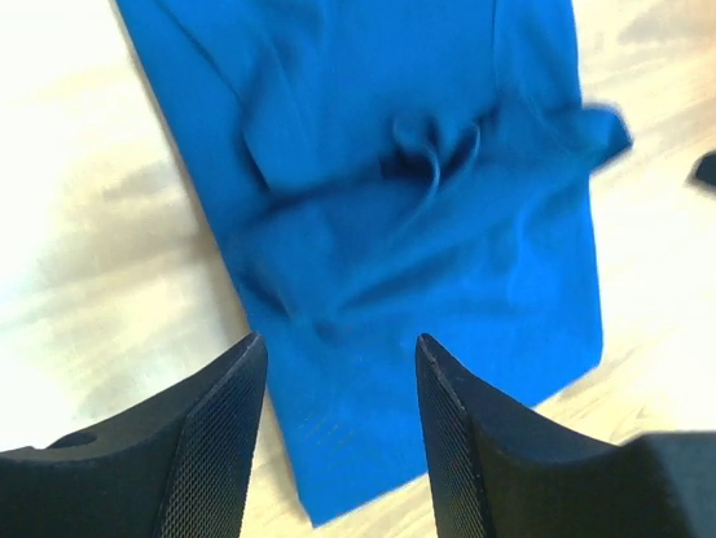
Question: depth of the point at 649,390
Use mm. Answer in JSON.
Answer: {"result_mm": 396}

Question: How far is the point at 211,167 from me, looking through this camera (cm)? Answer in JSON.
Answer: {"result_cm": 20.0}

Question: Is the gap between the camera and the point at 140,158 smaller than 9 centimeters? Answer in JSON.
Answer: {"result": false}

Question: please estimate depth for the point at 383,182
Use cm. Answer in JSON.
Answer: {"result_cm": 22.3}

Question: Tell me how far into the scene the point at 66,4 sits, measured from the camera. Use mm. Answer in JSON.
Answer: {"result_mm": 172}

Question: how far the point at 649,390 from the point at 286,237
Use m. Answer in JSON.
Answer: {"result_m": 0.341}

